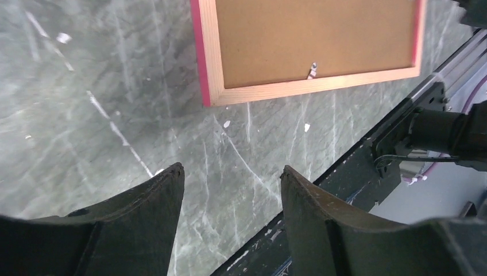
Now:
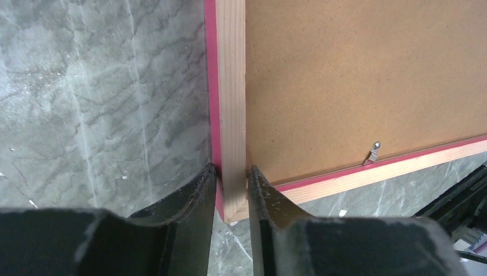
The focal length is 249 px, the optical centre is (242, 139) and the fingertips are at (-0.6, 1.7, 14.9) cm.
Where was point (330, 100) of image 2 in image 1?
[275, 25]
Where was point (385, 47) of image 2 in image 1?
out of view
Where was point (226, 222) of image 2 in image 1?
[212, 106]
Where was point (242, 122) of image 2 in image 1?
[216, 36]
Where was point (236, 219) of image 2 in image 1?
[221, 104]
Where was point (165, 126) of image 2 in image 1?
[173, 42]
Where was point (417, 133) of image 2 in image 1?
[344, 59]
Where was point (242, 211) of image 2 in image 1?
[224, 98]
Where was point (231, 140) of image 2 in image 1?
[210, 48]
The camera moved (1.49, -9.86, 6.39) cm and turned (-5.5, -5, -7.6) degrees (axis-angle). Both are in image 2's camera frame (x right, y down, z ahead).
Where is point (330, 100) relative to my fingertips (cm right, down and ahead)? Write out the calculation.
In image 1: (275, 25)
Lens distortion: small
Without the rotation = (275, 25) rotated by (5.5, 5, 7.6) degrees = (317, 0)
Parallax in y = 0 - 100 = -100 px
Pixels from centre = 0 - 139 = -139 px
Depth = (focal length * move down - pixels from centre * move ahead) / parallax = (249 * (-9.86) - (-139) * 6.39) / (-100) = (-2455.14 - (-888.21)) / (-100) = -1566.93 / (-100) = 15.7 cm
Right of the camera = (x - centre x) * depth / focal length = (330 - 242) * 15.7 / 249 = 5.5 cm
Down from the camera = (y - centre y) * depth / focal length = (100 - 139) * 15.7 / 249 = -2.5 cm
Offset = (right, down, depth) - fingertips = (5.5, -2.5, 15.7) - (-0.6, 1.7, 14.9) = (6.1, -4.2, 0.8) cm
Between the fingers? no
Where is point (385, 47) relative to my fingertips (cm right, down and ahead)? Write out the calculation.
In image 1: out of view, so can't triangulate
Depth ~ 16.4 cm
Right of the camera = (x - centre x) * depth / focal length = (385 - 242) * 16.4 / 249 = 9.4 cm
Down from the camera = (y - centre y) * depth / focal length = (47 - 139) * 16.4 / 249 = -6.1 cm
Offset = (right, down, depth) - fingertips = (9.4, -6.1, 16.4) - (-0.6, 1.7, 14.9) = (10.0, -7.8, 1.5) cm
Between the fingers? no
